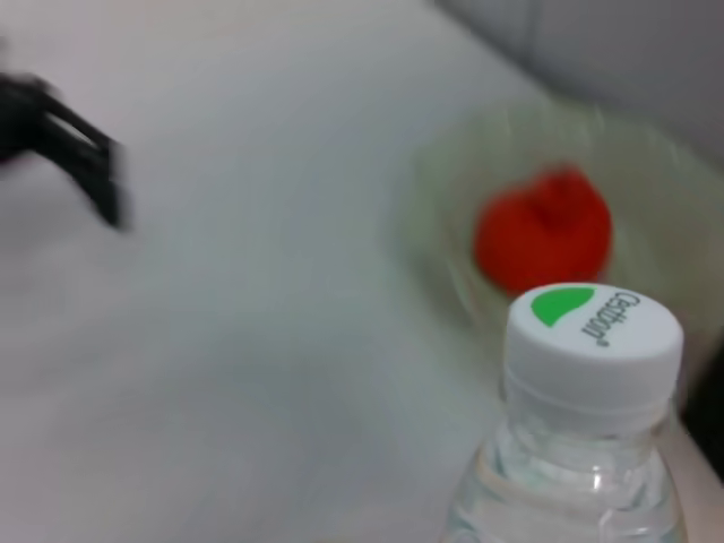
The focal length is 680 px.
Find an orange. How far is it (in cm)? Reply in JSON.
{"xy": [544, 231], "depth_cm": 42.5}
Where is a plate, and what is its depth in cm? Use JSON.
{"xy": [453, 182], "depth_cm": 49.6}
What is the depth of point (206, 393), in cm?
38.8
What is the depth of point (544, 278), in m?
0.427
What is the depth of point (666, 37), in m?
0.521
